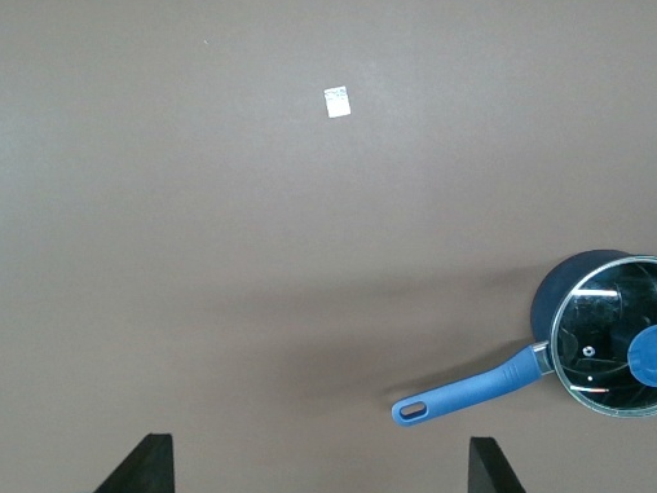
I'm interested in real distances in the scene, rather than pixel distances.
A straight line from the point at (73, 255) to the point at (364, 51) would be 16.3 inches long.
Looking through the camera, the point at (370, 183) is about 22.4 inches away.
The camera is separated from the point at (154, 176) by 23.1 inches.
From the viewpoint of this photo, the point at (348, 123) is 22.1 inches away.
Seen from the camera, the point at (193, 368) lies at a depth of 24.2 inches.
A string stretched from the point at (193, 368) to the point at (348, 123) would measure 13.6 inches.
